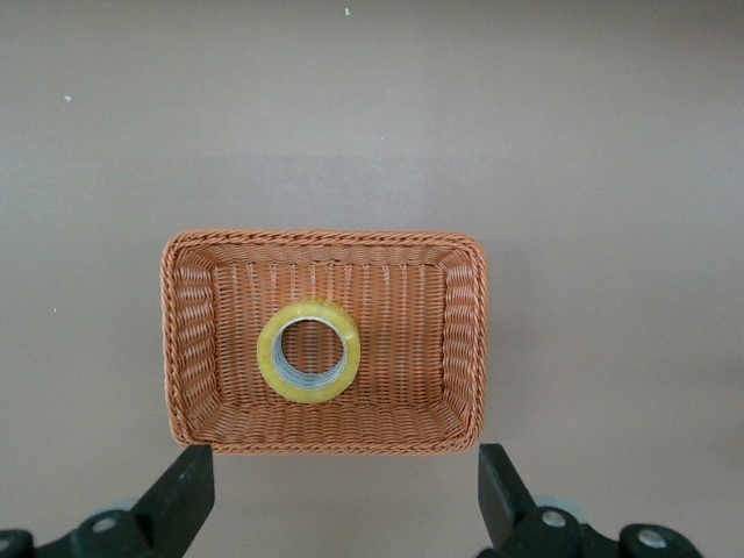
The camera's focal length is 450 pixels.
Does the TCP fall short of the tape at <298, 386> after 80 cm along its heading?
No
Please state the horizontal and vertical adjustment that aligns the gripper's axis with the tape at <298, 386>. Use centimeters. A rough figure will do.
Left 8 cm / down 8 cm
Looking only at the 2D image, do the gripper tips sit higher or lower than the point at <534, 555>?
Higher
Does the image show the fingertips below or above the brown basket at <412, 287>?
Below
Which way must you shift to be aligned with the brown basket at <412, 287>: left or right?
Right
